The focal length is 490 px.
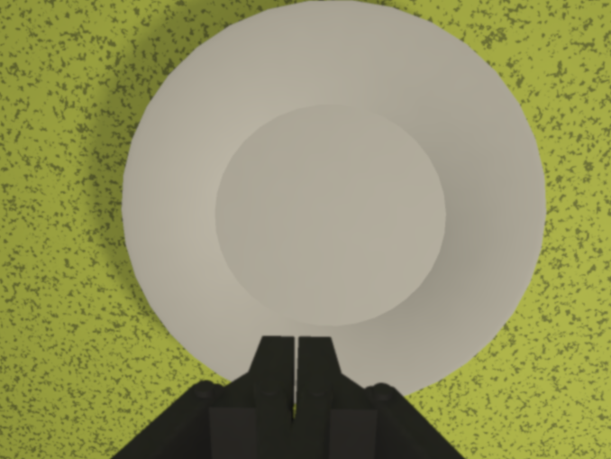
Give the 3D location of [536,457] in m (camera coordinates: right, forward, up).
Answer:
(0.139, 0.296, -0.137)

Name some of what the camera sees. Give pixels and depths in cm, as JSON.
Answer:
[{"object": "plate", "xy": [335, 194], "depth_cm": 25.0}]

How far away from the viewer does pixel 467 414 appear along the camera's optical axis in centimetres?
29.0

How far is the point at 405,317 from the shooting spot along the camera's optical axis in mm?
266

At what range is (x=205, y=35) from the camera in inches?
9.23

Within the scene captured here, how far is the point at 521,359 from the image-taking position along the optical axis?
277 mm

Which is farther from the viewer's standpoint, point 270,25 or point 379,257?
point 379,257

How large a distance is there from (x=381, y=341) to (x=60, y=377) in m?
0.194

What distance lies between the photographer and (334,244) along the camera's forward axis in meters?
0.258

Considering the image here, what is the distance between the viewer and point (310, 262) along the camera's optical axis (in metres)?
0.262

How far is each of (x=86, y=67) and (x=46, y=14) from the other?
2.9 cm

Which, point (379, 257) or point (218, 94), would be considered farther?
point (379, 257)

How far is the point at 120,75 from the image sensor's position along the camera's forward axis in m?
0.242

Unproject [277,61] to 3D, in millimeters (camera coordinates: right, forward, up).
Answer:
(-13, 225, 77)

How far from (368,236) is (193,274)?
0.095 m

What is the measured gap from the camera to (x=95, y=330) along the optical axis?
28.7 cm

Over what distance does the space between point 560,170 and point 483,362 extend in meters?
0.113

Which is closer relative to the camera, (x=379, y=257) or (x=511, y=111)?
(x=511, y=111)
